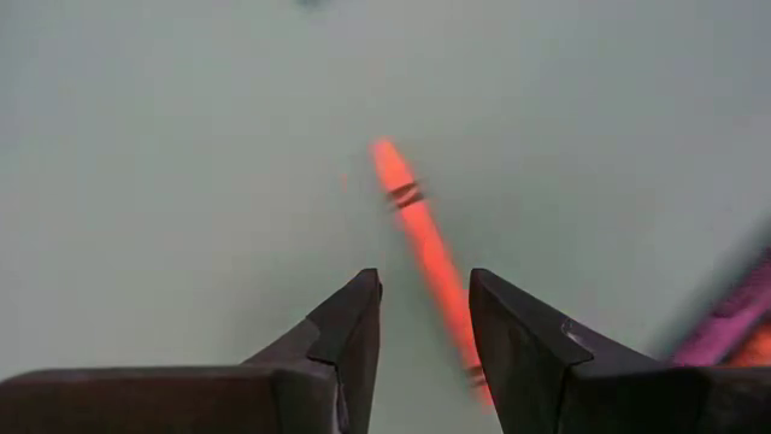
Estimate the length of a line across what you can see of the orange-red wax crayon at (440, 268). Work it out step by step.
Actual size ≈ 1.2 cm
Opposite edges: (424, 277), (453, 263)
Size in pixels = √((453 − 424)² + (277 − 263)²) = 32 px
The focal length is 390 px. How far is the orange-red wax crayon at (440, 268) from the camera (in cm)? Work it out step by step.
Distance = focal length × actual size ÷ size in pixels = 390 × 1.2 ÷ 32 = 14.6 cm
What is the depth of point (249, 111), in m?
0.150
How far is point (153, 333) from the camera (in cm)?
14.3
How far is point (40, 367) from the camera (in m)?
0.141
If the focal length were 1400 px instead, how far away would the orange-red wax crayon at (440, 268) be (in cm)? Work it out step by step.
Distance = focal length × actual size ÷ size in pixels = 1400 × 1.2 ÷ 32 = 52.5 cm
